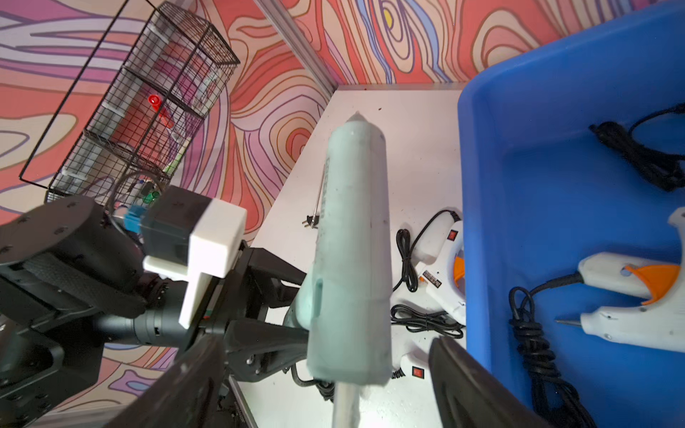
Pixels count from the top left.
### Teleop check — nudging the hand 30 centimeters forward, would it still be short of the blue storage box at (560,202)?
nope

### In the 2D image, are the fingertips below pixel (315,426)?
nope

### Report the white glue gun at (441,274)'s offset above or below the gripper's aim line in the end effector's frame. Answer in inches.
5.3 inches down

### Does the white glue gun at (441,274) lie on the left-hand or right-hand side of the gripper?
right

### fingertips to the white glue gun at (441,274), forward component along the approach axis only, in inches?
8.0 inches

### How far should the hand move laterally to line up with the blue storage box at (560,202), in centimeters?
29.2 centimeters to the right

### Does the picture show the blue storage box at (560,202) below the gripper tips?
nope

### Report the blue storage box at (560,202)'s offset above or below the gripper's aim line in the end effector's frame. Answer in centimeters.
3.8 centimeters down

